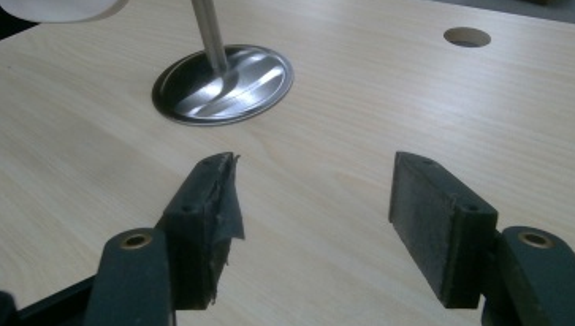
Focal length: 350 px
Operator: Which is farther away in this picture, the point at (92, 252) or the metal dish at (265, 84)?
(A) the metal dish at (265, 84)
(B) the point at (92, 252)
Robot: A
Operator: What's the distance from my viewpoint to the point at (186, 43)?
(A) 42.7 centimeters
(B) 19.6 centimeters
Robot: A
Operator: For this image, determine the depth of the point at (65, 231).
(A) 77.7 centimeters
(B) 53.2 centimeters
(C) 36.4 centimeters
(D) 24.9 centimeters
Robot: D
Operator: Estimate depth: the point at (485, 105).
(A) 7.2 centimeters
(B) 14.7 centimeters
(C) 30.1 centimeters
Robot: C
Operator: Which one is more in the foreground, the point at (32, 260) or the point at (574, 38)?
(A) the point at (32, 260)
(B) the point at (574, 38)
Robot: A
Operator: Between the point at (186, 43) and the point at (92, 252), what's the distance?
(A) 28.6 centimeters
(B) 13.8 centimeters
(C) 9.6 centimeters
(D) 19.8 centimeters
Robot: A
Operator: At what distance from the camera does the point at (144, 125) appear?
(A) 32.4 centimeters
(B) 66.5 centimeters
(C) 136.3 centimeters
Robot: A
